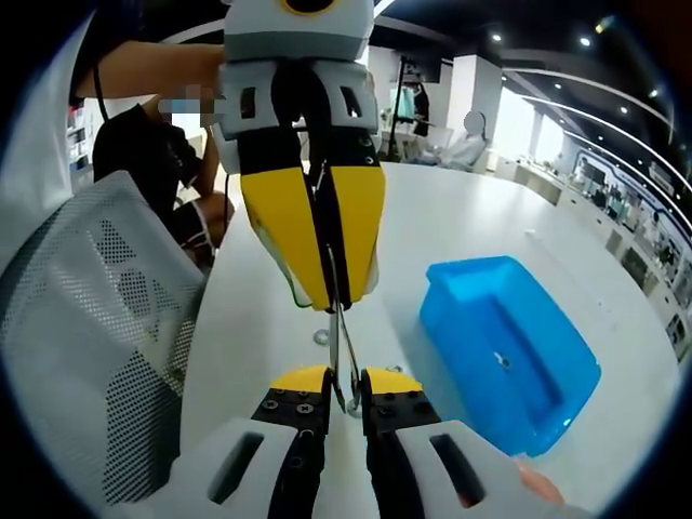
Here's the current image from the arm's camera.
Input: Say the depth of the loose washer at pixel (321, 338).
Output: 178 millimeters.
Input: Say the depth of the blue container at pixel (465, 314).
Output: 138 millimeters.
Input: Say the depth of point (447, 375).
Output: 154 millimeters.
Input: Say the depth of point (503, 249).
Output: 316 millimeters.
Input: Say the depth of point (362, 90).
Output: 90 millimeters.
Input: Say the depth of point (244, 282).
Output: 221 millimeters.
